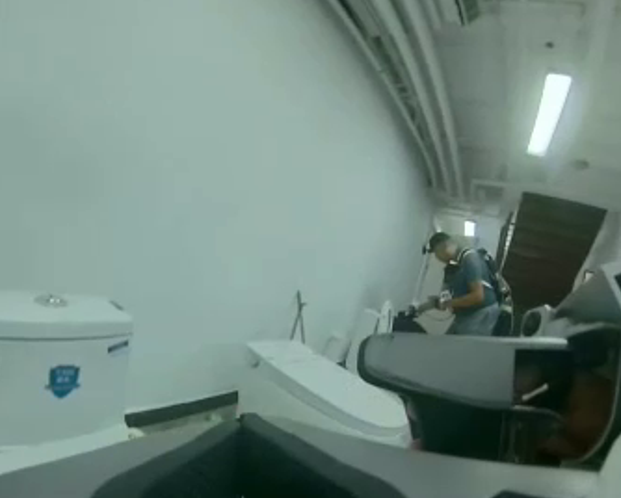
Depth estimate for the spot at (209, 101), please. (Unit: millimeters) Roughly is fine. Digits only.
Answer: 992
please estimate depth for the tank
(Unit: millimeters) Roughly is fine. Digits only.
Answer: 330
Do you see a person anywhere? Write 1 for yes and 0 for no.
Answer: 1
Which is the far one, the spot at (21, 134) or the spot at (318, 288)?
Answer: spot at (318, 288)
